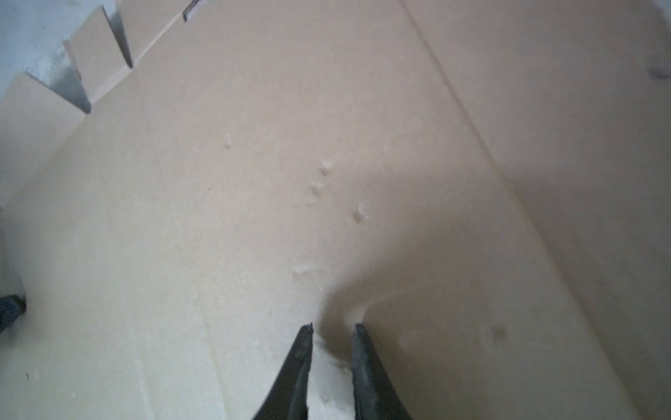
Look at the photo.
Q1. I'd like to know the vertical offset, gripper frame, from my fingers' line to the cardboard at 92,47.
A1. Up 4.3 inches

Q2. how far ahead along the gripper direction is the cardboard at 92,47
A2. 6.1 inches

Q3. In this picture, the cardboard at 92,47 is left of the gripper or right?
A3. Left

